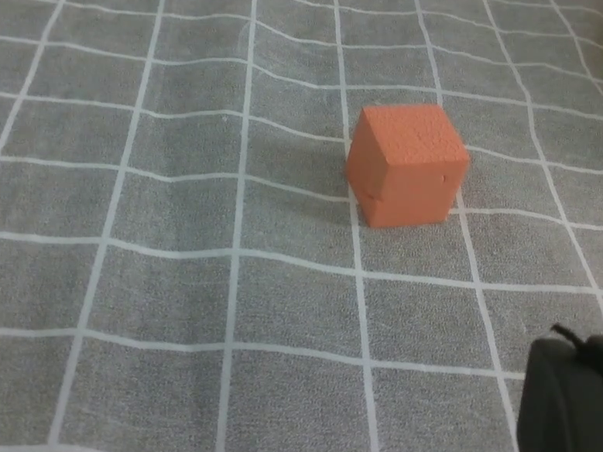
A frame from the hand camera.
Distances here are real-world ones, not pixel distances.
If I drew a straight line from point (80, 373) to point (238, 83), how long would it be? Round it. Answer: 16 centimetres
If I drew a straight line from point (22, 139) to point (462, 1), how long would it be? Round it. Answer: 28 centimetres
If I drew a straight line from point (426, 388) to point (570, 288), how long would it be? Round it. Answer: 8 centimetres
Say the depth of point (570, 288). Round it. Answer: 28 centimetres
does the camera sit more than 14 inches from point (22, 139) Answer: no
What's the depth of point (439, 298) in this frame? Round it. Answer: 27 centimetres
